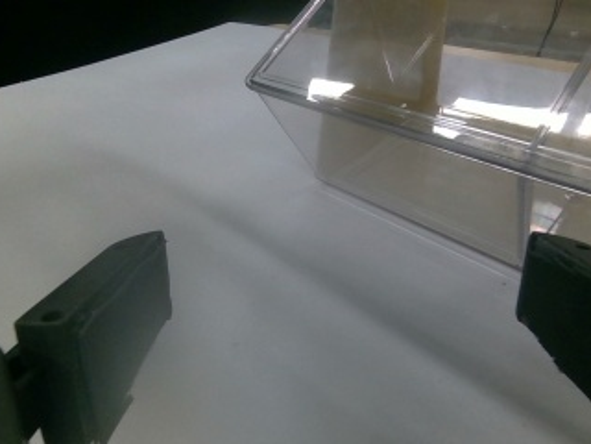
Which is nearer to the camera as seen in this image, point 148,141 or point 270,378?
point 270,378

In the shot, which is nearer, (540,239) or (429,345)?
(540,239)

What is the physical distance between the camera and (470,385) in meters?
0.144

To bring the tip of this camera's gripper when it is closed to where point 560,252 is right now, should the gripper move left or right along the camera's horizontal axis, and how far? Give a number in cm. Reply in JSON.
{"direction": "right", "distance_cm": 4.2}

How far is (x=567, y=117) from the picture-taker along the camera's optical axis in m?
0.120

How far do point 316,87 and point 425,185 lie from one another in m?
0.065

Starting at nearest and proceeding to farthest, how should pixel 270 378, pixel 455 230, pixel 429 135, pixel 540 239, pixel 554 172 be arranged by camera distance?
pixel 540 239
pixel 554 172
pixel 429 135
pixel 270 378
pixel 455 230

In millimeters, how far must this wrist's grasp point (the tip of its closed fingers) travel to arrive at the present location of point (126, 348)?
60

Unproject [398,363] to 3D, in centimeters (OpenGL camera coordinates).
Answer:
(4.0, -5.5, -15.4)

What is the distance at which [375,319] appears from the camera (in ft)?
0.563

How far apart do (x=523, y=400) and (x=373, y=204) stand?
0.125m

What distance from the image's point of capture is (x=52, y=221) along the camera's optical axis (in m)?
0.255

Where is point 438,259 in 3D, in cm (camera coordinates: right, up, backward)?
(7.1, -1.9, -19.6)

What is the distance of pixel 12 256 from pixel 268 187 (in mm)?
153

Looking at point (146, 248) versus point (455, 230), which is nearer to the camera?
point (146, 248)

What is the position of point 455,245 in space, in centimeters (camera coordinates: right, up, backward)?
(8.1, -1.2, -20.1)

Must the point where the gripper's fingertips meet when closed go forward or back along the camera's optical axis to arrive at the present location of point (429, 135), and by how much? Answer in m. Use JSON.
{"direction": "forward", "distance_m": 0.022}

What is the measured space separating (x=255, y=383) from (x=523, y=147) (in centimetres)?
12.3

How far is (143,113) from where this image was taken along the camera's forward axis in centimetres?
38.6

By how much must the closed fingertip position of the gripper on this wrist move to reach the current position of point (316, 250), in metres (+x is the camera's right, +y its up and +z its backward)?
(-0.001, -0.009, -0.098)

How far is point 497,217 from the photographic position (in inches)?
6.40

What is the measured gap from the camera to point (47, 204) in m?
0.272

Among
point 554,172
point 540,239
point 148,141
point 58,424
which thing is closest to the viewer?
point 58,424

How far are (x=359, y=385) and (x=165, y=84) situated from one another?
40.8 centimetres

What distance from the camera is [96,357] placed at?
0.063 meters

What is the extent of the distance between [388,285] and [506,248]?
0.054m

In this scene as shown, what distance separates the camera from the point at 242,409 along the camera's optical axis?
0.477 ft
